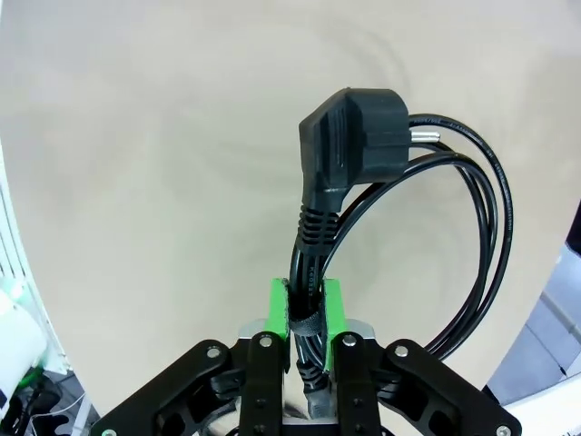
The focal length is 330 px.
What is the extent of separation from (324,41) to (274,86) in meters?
0.05

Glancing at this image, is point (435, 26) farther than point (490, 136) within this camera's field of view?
No

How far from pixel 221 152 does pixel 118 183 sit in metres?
0.09

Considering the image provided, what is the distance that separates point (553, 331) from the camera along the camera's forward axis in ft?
5.25

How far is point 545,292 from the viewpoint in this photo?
1.41 meters

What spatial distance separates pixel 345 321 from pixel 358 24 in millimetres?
189

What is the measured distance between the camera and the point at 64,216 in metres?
0.24

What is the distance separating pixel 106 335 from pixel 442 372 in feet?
1.08

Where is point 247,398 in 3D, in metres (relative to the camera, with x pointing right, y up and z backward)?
(-0.012, -0.047, -0.081)

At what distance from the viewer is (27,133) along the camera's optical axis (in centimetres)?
20.1

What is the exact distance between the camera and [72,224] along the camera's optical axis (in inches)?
9.45

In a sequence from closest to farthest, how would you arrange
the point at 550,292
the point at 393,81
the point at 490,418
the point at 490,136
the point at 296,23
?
the point at 490,418
the point at 296,23
the point at 393,81
the point at 490,136
the point at 550,292

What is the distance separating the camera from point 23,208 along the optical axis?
22.8 centimetres

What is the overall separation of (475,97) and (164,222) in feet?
0.87

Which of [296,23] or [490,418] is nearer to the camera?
[490,418]

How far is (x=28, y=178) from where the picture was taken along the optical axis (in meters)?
0.22

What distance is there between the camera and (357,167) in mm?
108

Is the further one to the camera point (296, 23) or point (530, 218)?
point (530, 218)

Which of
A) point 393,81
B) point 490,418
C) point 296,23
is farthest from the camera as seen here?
point 393,81

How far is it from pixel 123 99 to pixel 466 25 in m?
0.26

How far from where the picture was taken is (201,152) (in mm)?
225

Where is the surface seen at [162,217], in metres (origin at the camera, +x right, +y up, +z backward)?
(-0.101, 0.007, -0.244)

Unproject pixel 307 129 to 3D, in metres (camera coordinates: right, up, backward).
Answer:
(0.005, 0.033, -0.110)
